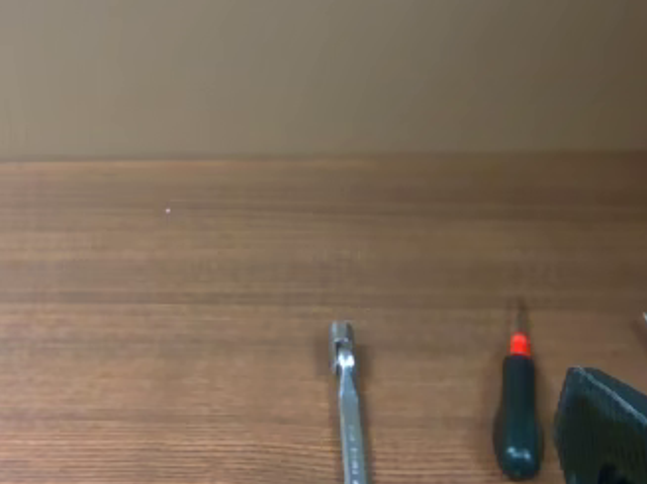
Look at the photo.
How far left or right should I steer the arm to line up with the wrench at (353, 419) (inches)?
2.2in right to line up with the wrench at (353, 419).
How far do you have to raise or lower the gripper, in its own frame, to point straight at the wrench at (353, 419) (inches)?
In the gripper's frame, the vertical correction needed to align with the wrench at (353, 419) is 7.3in down.
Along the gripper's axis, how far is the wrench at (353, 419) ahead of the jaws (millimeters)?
Around 171mm forward.
